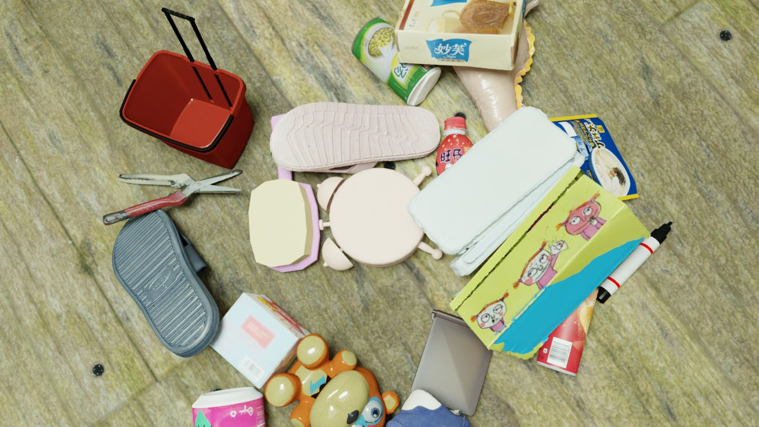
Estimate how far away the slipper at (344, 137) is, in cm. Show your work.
Edges: (270, 137), (440, 137)
True span parallel to the image plane: about 23.9 cm
Span in pixels = 440 - 270 = 170 px
Focal length: about 540 px
Distance from the camera = focal length * true span / span in pixels = 540 * 23.9 / 170 = 75.9 cm
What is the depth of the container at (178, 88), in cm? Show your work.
Edges: (132, 80), (252, 131)
True span parallel to the image plane: about 17.1 cm
Span in pixels = sqrt((252 - 132)^2 + (131 - 80)^2) = 130 px
Distance from the camera = focal length * true span / span in pixels = 540 * 17.1 / 130 = 71.0 cm
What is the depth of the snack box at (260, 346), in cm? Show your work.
Edges: (224, 315), (287, 369)
True span parallel to the image plane: about 10.7 cm
Span in pixels = sqrt((287 - 224)^2 + (369 - 315)^2) = 83 px
Distance from the camera = focal length * true span / span in pixels = 540 * 10.7 / 83 = 69.6 cm
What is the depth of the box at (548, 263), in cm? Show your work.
Edges: (614, 196), (480, 340)
True span parallel to the image plane: about 23.4 cm
Span in pixels = sqrt((614 - 480)^2 + (340 - 196)^2) = 197 px
Distance from the camera = focal length * true span / span in pixels = 540 * 23.4 / 197 = 64.1 cm
